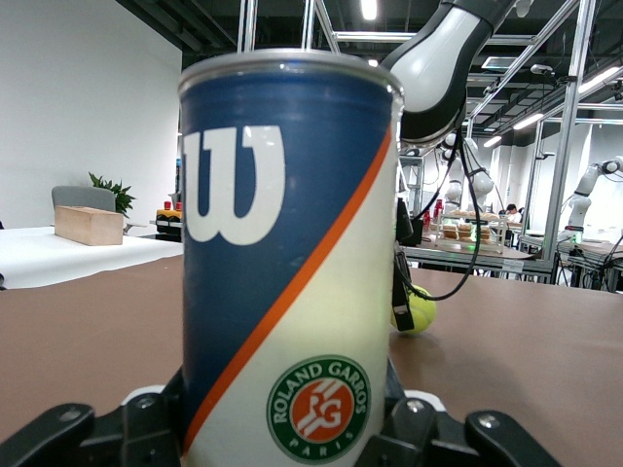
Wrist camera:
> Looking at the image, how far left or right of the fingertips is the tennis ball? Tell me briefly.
That's 6.1 inches to the right.
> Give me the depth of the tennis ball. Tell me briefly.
19.7 inches, roughly.
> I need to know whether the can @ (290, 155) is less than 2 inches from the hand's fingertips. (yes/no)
no
